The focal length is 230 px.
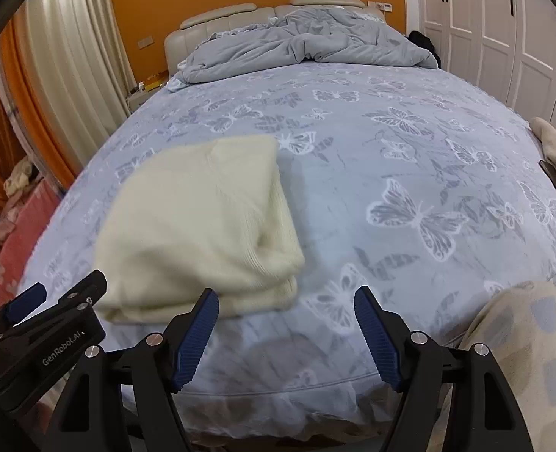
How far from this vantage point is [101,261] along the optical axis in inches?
7.66

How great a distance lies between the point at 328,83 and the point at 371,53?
0.54 meters

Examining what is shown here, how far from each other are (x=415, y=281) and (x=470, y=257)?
3.29 inches

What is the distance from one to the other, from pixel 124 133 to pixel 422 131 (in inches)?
36.64

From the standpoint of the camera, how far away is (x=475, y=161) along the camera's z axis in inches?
12.32

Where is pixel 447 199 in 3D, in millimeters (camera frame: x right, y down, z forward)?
(233, -38, 262)

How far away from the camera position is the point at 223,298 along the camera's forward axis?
0.654 feet

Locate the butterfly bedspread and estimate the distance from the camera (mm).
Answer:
(418, 175), 301 mm

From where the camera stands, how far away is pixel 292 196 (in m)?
0.31

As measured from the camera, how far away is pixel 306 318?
0.659 ft

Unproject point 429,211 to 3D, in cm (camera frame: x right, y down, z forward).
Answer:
(19.2, -1.9, 25.5)

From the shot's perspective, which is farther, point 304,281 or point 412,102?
point 412,102

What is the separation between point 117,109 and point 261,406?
214.5 centimetres

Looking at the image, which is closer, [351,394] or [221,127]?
[351,394]

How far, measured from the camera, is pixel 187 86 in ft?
3.19

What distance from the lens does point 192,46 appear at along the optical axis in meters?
1.33

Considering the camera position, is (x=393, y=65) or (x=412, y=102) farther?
(x=393, y=65)

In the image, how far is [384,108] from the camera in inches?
18.63
